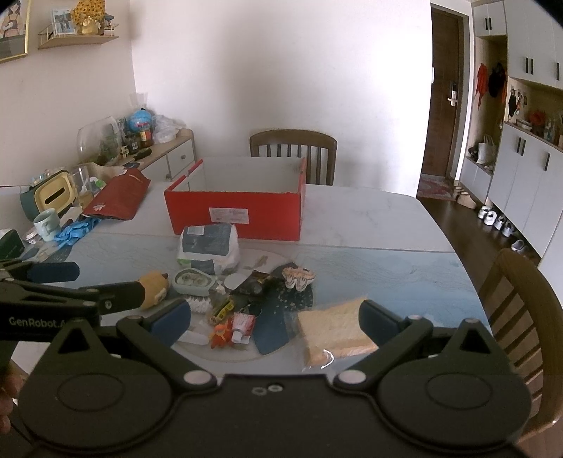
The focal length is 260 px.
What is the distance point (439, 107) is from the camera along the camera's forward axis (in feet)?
7.434

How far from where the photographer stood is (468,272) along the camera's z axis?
58.12 inches

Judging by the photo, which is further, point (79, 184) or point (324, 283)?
point (79, 184)

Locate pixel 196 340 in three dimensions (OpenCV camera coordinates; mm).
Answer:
(-110, 137, 334)

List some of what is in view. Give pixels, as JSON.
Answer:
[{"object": "mug", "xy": [48, 223]}]

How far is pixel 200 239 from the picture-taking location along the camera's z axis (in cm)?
46.3

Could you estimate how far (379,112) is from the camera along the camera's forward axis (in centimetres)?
114.9

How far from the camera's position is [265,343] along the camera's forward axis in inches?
13.42

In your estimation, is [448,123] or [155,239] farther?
[448,123]

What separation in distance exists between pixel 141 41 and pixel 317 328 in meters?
1.656

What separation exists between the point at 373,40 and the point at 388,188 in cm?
82.9

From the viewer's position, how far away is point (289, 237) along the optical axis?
0.528 m

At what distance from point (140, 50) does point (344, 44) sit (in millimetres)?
1121

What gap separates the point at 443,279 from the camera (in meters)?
0.416

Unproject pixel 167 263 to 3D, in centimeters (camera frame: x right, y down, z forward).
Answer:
(-21.5, 4.5, 48.8)

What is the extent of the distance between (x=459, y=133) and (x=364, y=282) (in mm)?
3040

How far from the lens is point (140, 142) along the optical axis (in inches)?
47.00

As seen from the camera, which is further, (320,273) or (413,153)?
(413,153)
